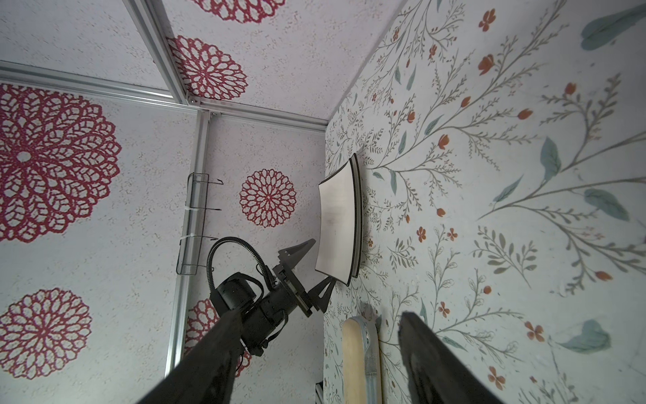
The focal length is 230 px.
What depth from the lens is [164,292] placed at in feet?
1.865

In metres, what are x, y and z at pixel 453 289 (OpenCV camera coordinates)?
(0.135, 0.088, 0.231)

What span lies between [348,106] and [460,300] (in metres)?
0.441

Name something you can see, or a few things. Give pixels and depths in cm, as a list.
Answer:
- white squarish plate [337, 216]: 50.2 cm

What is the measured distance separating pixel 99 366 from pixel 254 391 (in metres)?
0.359

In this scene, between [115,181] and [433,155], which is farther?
[115,181]

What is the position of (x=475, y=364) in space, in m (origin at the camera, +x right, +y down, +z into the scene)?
(0.139, 0.141, 0.203)

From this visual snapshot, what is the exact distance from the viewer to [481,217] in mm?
207

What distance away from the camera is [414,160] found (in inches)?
11.81

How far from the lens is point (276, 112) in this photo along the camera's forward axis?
70.8 centimetres

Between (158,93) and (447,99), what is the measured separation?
70.9 cm

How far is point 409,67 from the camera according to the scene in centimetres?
32.3

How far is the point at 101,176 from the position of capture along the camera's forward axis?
1.875 ft

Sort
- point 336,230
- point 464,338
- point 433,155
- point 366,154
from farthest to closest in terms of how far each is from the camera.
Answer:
point 336,230
point 366,154
point 433,155
point 464,338

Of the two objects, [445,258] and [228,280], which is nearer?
[445,258]

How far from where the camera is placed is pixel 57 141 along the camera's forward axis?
1.830ft

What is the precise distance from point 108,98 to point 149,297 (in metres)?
0.503

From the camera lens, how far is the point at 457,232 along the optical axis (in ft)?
0.757
